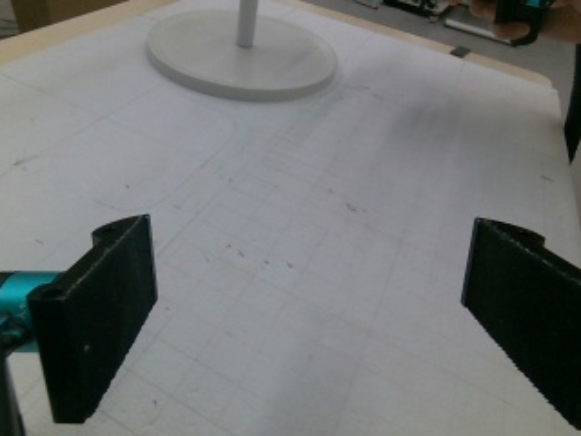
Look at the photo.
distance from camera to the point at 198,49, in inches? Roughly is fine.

Roughly 16in.

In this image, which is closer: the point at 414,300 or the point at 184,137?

The nearer one is the point at 414,300.

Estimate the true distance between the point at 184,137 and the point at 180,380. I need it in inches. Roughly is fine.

Close to 8in.

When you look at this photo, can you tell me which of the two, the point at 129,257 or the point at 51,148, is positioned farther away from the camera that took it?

That's the point at 51,148.

